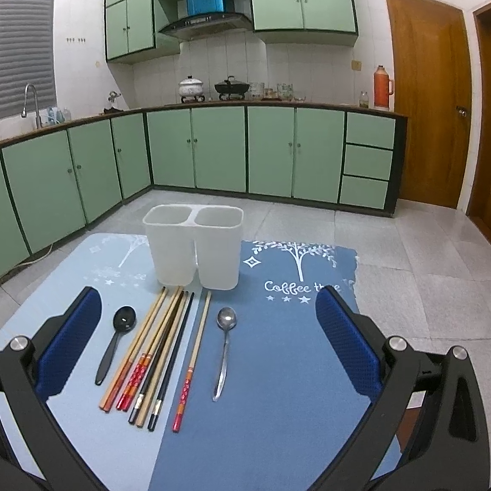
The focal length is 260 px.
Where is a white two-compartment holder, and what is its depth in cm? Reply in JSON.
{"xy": [188, 237], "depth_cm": 38.5}
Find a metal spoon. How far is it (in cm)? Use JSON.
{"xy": [225, 315], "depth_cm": 35.6}
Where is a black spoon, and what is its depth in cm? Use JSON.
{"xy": [124, 317], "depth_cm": 35.1}
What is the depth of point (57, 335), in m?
0.073
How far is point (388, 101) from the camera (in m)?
1.424
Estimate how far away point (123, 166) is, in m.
2.031
